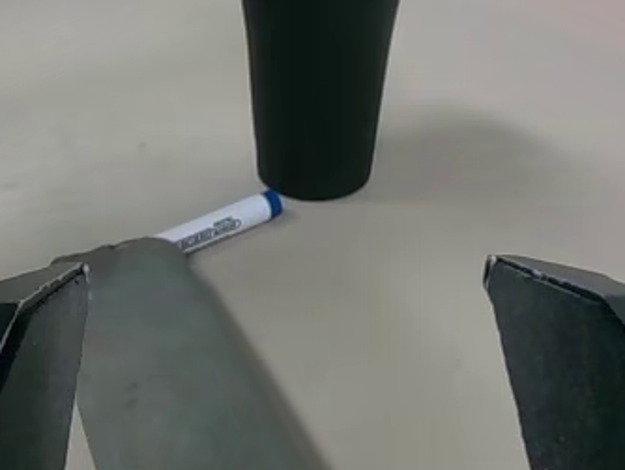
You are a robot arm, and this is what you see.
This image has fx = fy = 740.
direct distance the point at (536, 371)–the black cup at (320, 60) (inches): 9.2
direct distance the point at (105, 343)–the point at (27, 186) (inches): 6.0
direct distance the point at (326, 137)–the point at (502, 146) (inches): 4.7
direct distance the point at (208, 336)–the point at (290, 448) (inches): 2.0
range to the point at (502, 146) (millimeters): 406
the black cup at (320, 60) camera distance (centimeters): 30.9
